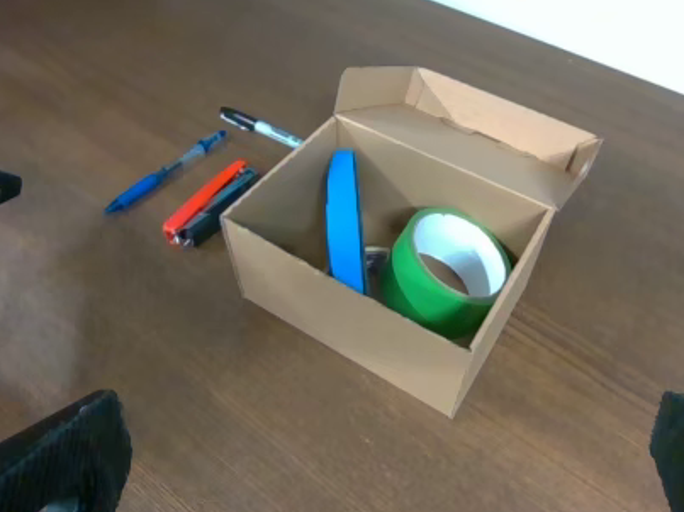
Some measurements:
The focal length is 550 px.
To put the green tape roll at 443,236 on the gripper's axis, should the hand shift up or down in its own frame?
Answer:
down
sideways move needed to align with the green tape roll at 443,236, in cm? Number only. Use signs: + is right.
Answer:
+3.6
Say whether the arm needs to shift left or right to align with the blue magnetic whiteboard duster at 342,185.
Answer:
left
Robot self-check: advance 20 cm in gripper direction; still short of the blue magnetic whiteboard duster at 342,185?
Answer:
yes
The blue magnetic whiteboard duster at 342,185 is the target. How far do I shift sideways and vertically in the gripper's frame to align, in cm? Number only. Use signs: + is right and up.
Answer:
[-4.3, -8.1]
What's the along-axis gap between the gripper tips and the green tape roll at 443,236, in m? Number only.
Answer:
0.325
